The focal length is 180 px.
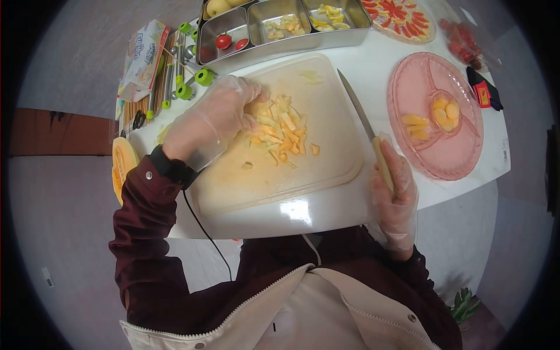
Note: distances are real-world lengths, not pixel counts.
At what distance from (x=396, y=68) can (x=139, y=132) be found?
0.619 metres

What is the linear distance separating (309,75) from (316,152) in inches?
5.47

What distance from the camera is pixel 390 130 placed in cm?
26.4

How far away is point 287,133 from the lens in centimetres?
28.8

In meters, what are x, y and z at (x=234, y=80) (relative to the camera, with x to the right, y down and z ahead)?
(-0.073, -0.131, 0.230)

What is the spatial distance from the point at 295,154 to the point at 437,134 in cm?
26.2

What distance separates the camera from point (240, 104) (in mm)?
235

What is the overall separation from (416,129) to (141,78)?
1.913 feet

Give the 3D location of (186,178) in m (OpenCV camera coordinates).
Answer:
(-0.148, 0.012, 0.244)

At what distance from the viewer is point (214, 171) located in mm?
317

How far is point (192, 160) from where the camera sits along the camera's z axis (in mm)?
231

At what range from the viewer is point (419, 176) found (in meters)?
0.255

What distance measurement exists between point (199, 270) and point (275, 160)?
1.425 metres

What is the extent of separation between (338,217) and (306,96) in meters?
0.215

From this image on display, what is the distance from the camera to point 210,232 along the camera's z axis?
0.340 m

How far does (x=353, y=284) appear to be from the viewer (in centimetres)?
15.2

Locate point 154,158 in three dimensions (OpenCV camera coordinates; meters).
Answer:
(-0.173, -0.016, 0.193)

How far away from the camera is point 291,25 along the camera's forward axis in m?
0.277
